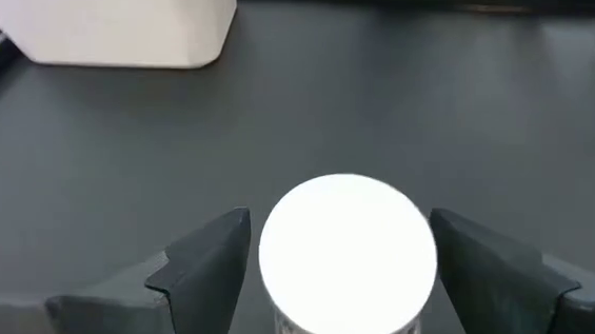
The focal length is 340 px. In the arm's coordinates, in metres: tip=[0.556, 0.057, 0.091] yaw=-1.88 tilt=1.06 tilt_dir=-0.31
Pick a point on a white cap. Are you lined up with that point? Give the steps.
White cap: pixel (349, 255)
Spot straight below the gripper: (339, 228)
Error right in the picture ≈ 0.000 m
Error up in the picture ≈ -0.019 m
Picture right, in the arm's axes = (cos(yaw), sin(yaw)) = (cos(-1.88), sin(-1.88)) = (-0.304, -0.953)
Picture up, in the arm's axes = (-sin(yaw), cos(yaw)) = (0.953, -0.304)
Move = error right * picture right + error up * picture up = 0.000 * (-0.304, -0.953) + (-0.019) * (0.953, -0.304) = (-0.018, 0.006) m
Goal = tip + move = (0.556, 0.057) + (-0.018, 0.006) = (0.538, 0.063) m
Length of the move = sqrt((-0.018)^2 + 0.006^2) = 0.019 m
Lined up (within 0.02 m)? 0.019 < 0.02, so yes
